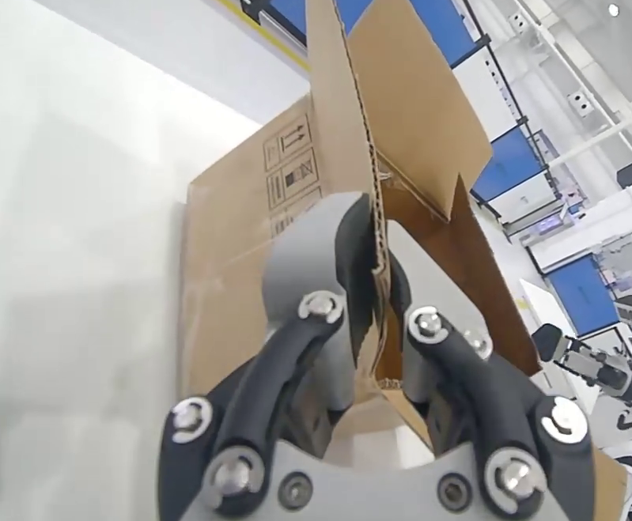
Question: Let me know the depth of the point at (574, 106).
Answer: 533.2 cm

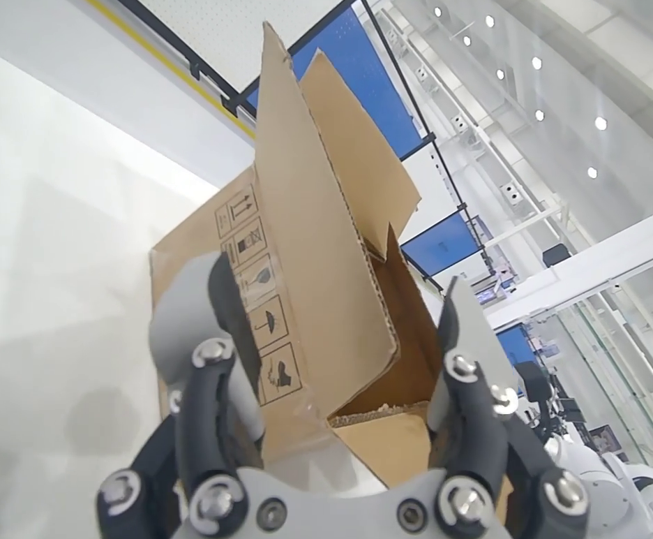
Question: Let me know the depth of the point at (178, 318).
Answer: 9.8 cm

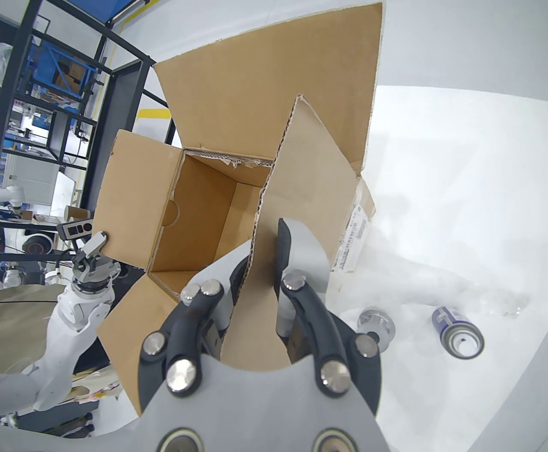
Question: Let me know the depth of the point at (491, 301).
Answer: 28.0 cm

